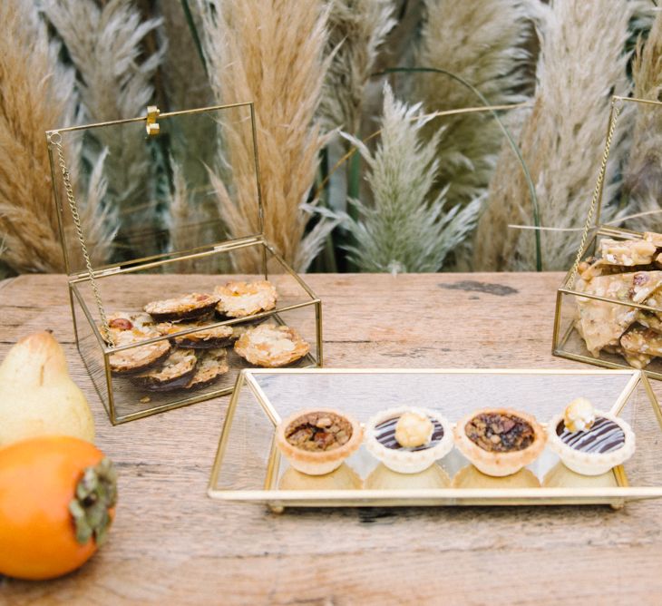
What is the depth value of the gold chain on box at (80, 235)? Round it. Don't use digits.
seventy-six centimetres
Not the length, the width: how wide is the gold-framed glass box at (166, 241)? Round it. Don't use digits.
fourteen centimetres
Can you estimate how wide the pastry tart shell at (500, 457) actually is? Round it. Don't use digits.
five centimetres
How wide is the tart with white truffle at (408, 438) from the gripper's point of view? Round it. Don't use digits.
five centimetres
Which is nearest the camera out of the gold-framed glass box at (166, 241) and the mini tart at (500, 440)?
the mini tart
